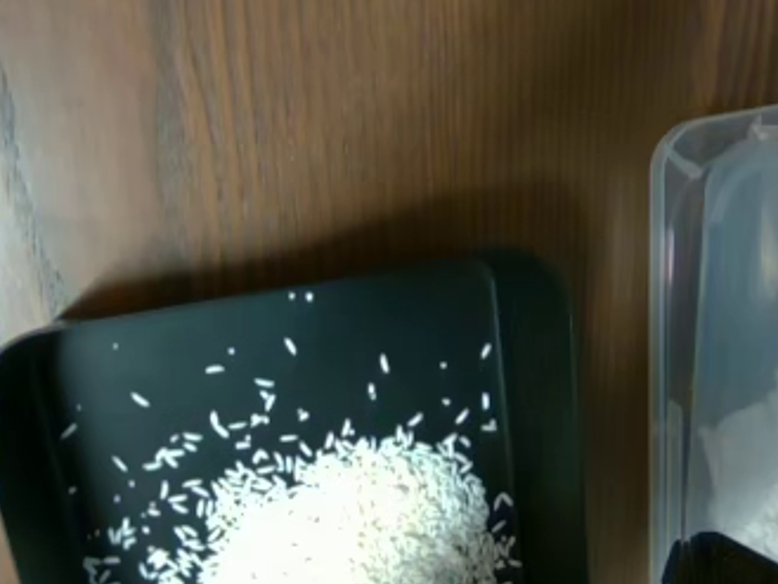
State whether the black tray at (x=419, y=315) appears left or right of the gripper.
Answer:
right
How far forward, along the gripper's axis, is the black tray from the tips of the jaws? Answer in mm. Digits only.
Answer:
180
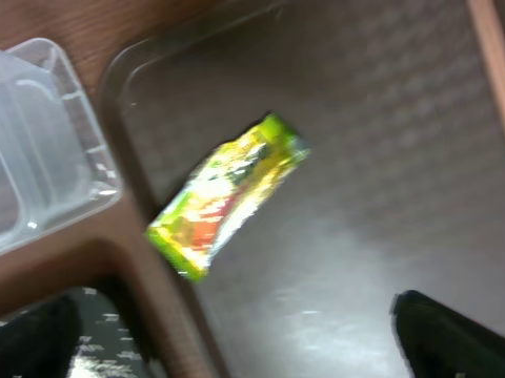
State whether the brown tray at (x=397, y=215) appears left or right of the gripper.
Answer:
right
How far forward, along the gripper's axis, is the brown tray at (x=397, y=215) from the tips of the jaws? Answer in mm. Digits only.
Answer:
156
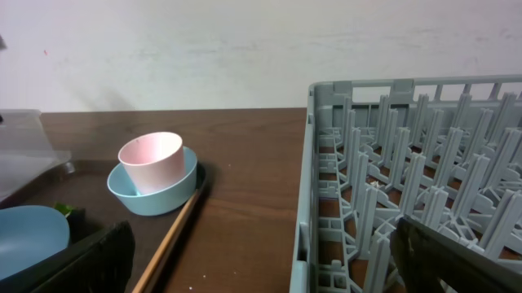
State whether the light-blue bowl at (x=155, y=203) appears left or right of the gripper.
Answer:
left
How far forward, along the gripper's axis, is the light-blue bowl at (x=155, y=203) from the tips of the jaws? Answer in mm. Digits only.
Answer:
190
